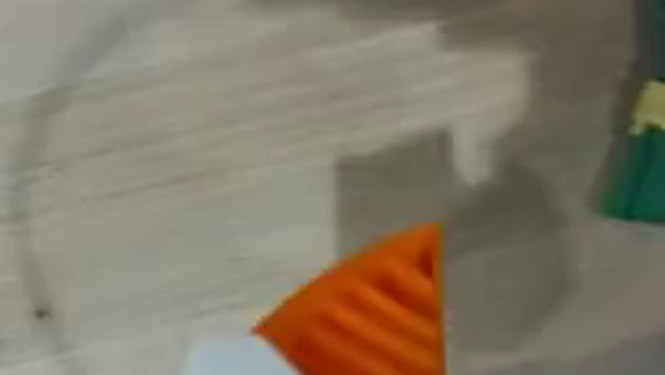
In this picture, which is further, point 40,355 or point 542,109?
point 40,355

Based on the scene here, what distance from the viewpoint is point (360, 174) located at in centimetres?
34.2

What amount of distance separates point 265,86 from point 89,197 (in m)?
0.076

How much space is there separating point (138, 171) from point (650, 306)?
0.630 feet

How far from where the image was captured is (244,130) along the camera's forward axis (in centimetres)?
34.8

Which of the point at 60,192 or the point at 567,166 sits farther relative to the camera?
the point at 60,192

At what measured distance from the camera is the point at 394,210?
1.115 feet

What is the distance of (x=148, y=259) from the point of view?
0.354 metres

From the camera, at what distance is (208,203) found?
35.1 centimetres

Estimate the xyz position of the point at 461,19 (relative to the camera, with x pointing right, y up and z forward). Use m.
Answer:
(0.046, 0.059, 0.335)

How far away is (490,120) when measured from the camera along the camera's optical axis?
0.334m

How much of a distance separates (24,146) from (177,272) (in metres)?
0.072

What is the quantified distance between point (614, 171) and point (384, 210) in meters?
0.084

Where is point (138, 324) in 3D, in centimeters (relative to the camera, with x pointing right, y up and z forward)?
(-7.1, -5.1, 35.5)

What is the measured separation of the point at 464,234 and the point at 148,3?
0.139 metres

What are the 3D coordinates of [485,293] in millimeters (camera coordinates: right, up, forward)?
(55, -38, 336)

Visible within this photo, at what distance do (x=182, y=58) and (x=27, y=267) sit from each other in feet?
0.316

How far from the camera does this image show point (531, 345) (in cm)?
33.4

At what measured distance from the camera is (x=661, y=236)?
32.6cm

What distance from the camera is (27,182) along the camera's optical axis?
1.183ft
